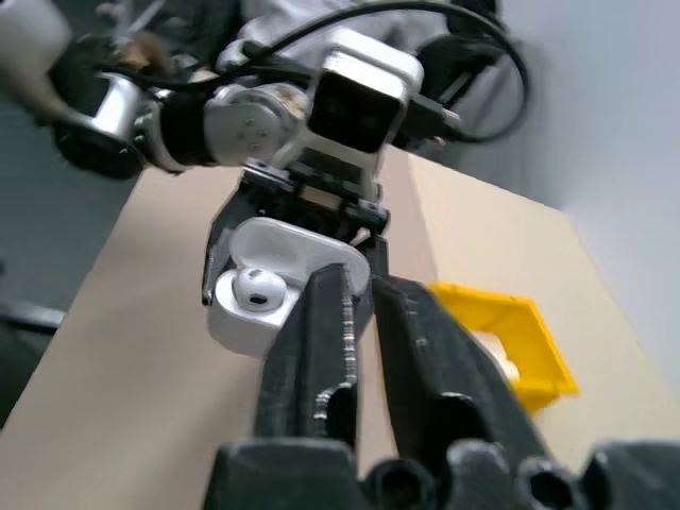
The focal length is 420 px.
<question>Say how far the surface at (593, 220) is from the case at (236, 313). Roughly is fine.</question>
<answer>About 90 cm apart.</answer>
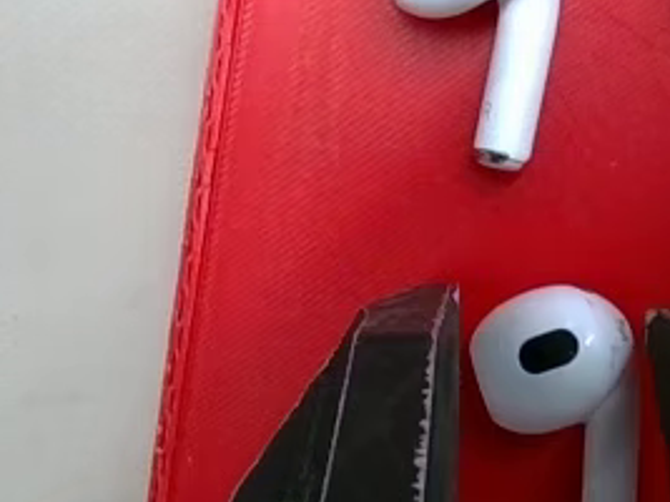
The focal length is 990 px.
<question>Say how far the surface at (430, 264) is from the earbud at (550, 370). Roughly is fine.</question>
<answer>About 2 cm apart.</answer>
